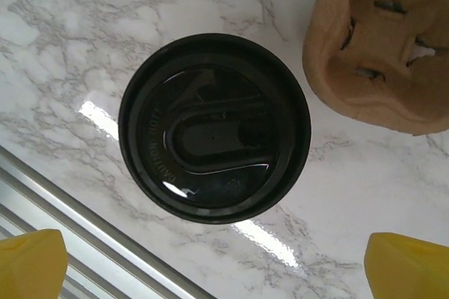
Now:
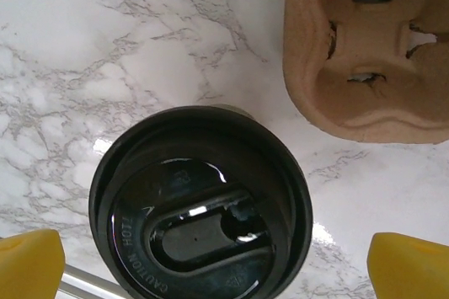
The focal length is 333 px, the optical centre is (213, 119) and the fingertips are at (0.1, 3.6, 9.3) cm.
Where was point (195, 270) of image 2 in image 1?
[204, 166]
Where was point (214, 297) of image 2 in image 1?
[212, 195]
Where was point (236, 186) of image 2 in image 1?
[260, 99]
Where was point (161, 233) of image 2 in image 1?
[184, 128]
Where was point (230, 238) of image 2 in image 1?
[242, 143]
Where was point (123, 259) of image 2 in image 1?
[144, 145]
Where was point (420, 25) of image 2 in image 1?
[425, 39]
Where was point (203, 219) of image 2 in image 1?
[224, 122]
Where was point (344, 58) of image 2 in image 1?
[354, 52]
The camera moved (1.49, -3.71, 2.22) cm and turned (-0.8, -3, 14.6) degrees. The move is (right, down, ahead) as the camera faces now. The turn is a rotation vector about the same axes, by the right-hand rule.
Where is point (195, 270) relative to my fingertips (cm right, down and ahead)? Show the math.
In image 1: (204, 166)
Lens distortion: small
Without the rotation = (204, 166) rotated by (0.8, 3, -14.6) degrees = (233, 160)
Disparity in y = 160 - 270 = -110 px
Pixels from centre = 160 - 119 = 41 px
Depth = (focal length × move down - pixels from centre × move ahead) / disparity = (333 × (-3.71) - 41 × 2.22) / (-110) = (-1235.43 - 91.02) / (-110) = -1326.45 / (-110) = 12.1 cm
Right of the camera = (x - centre x) × depth / focal length = (195 - 213) × 12.1 / 333 = -0.7 cm
Down from the camera = (y - centre y) × depth / focal length = (270 - 119) × 12.1 / 333 = 5.5 cm
From the fingertips = (right, down, depth) - fingertips = (-0.7, 5.5, 12.1) - (0.1, 3.6, 9.3) = (-0.8, 1.9, 2.8) cm
Is that point where the fingertips would close? no
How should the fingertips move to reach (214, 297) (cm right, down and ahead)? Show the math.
In image 1: (212, 195)
Lens distortion: small
Without the rotation = (212, 195) rotated by (0.8, 3, -14.6) degrees = (248, 186)
Disparity in y = 186 - 297 = -111 px
Pixels from centre = 186 - 119 = 67 px
Depth = (focal length × move down - pixels from centre × move ahead) / disparity = (333 × (-3.71) - 67 × 2.22) / (-111) = (-1235.43 - 148.74) / (-111) = -1384.17 / (-111) = 12.5 cm
Right of the camera = (x - centre x) × depth / focal length = (214 - 213) × 12.5 / 333 = 0.0 cm
Down from the camera = (y - centre y) × depth / focal length = (297 - 119) × 12.5 / 333 = 6.7 cm
From the fingertips = (right, down, depth) - fingertips = (0.0, 6.7, 12.5) - (0.1, 3.6, 9.3) = (-0.1, 3.1, 3.2) cm
Is that point where the fingertips would close? no
